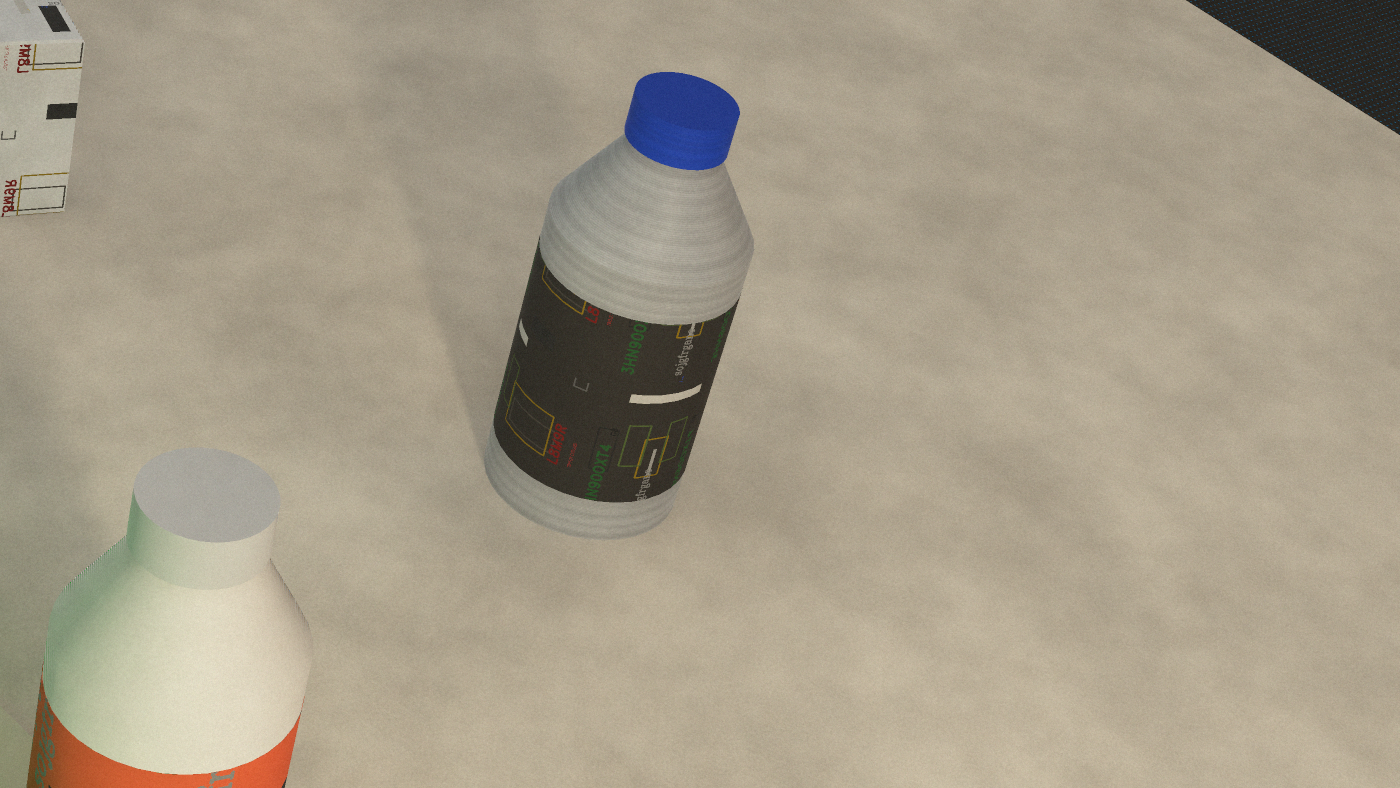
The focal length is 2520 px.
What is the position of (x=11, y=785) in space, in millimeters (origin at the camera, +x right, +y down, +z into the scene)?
(-169, 96, 619)

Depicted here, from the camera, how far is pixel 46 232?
808mm

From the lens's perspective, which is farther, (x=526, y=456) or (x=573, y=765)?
(x=526, y=456)

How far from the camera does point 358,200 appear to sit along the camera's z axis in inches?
34.13

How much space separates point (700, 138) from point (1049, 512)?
0.676ft

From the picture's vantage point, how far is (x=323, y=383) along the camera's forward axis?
78.1 centimetres

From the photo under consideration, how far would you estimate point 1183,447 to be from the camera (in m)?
0.873

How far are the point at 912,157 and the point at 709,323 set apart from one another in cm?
29.2

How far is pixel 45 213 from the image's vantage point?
815mm

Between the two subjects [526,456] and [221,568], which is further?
[526,456]

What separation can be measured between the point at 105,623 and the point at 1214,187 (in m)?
0.622

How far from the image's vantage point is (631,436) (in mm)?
731

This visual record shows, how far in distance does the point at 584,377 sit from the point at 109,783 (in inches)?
8.92

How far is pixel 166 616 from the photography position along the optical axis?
1.701 ft

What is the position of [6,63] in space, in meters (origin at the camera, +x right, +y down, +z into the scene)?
(-0.212, -0.101, 0.772)

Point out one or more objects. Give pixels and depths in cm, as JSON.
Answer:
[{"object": "bottle", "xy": [177, 642], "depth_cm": 51.9}]

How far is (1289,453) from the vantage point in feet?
2.909
